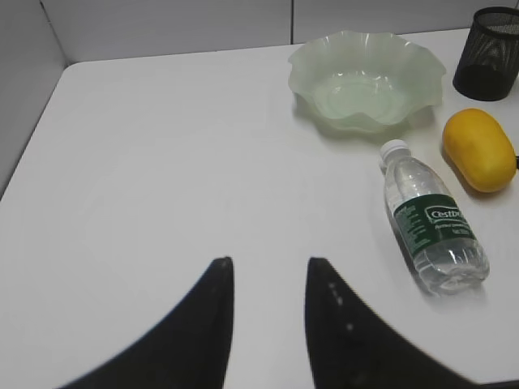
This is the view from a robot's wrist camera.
From the camera's viewpoint, the closer of the cap and the bottle is the bottle.
The width across the bottle works out to 6 cm.
The 3D distance between the cap at [395, 145] and the bottle at [449, 258] comes to 16 cm.
A ruler laid along the bottle would read about 18 cm.
